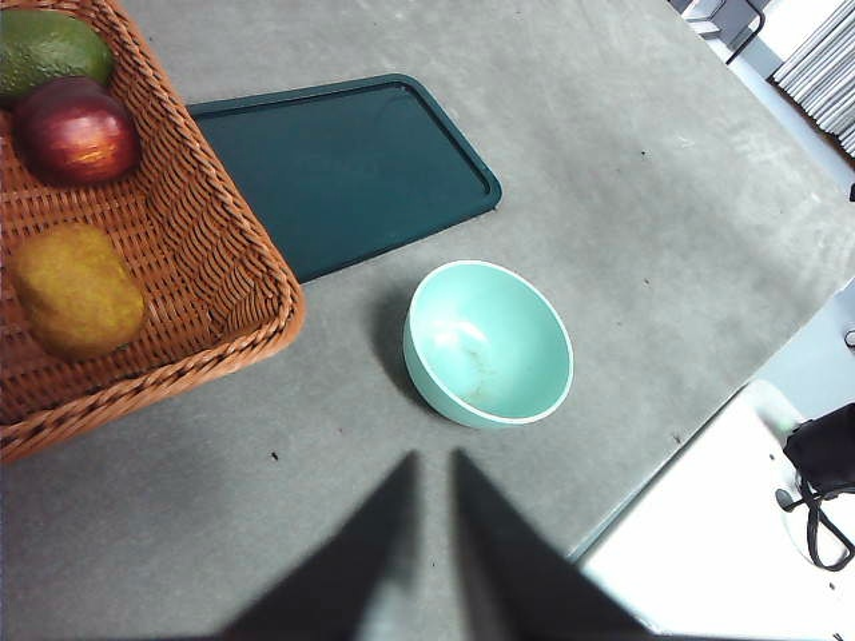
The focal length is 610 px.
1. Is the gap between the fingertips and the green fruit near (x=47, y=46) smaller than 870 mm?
yes
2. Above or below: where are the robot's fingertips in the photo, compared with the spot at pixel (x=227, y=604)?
above
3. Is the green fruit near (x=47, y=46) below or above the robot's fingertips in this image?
above
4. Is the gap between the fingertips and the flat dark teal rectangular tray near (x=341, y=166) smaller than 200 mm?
no
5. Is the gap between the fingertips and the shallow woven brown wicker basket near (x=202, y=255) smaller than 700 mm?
yes
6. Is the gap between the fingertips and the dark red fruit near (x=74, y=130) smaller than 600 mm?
yes
